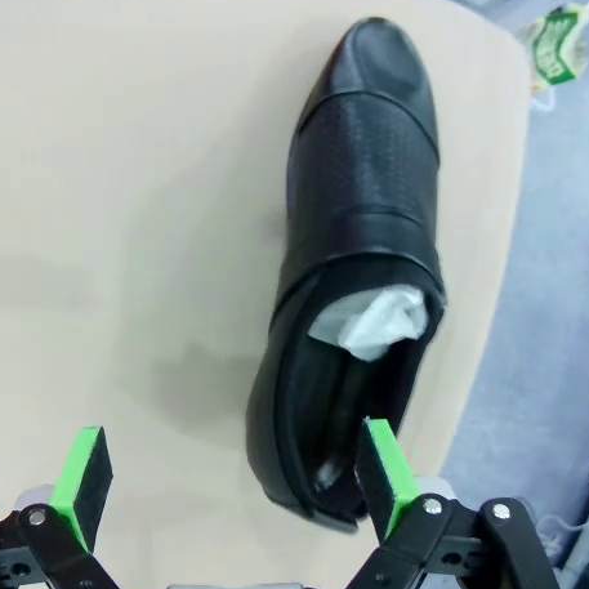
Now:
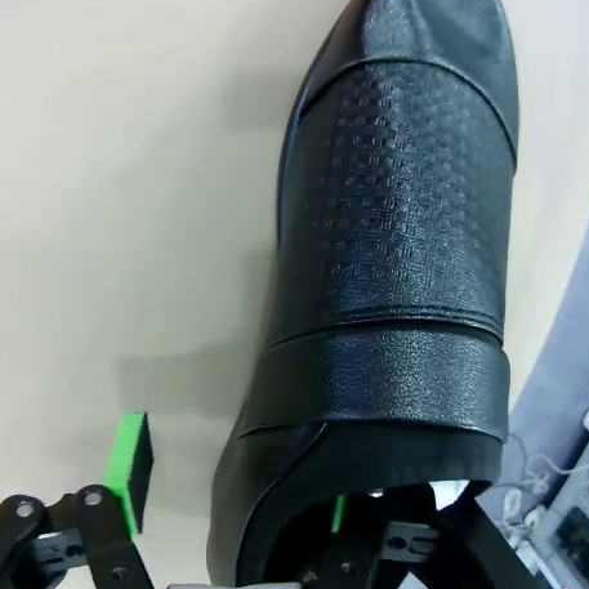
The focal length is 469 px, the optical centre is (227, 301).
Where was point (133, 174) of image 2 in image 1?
[192, 176]
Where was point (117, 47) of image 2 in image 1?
[183, 96]
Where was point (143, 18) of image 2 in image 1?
[199, 79]
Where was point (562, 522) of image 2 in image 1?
[578, 580]
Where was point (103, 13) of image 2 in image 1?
[174, 75]
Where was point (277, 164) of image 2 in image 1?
[285, 170]
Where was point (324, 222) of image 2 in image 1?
[315, 180]
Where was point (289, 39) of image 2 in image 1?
[289, 93]
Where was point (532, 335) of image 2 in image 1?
[486, 296]
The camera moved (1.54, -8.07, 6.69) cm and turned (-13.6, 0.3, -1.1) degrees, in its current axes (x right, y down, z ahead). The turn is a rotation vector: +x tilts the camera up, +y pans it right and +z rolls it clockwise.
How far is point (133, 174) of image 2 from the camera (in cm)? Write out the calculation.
Same point in image 1: (192, 176)
Lens distortion: small
With the camera's turn undone = (192, 176) rotated by (13.6, -0.3, 1.1) degrees = (190, 45)
Shift in y = 45 − 174 = -129 px
Pixels from centre = 45 − 301 = -256 px
Depth = (focal length × move down − pixels from centre × move ahead) ÷ shift = (469 × (-8.07) − (-256) × 6.69) ÷ (-129) = (-3784.83 − (-1712.64)) ÷ (-129) = -2072.19 ÷ (-129) = 16.1 cm
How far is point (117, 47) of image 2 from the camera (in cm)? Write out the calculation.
Same point in image 1: (183, 96)
Lens distortion: too large to triangulate
Depth by eye ≈ 14.4 cm
